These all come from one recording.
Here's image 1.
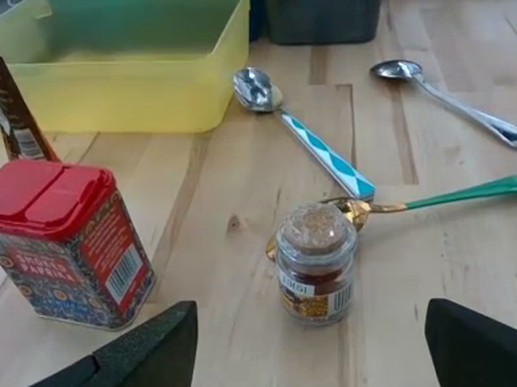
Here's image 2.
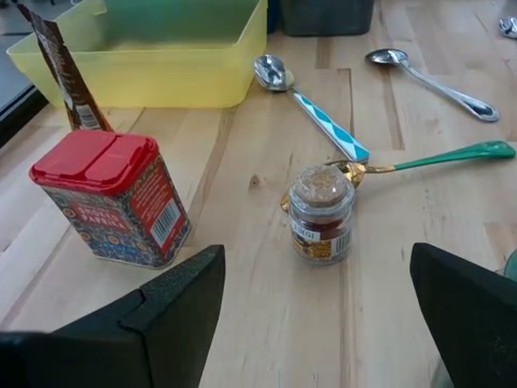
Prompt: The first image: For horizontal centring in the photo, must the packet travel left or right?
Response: Right.

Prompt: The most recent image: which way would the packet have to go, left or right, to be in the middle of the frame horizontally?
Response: Right.

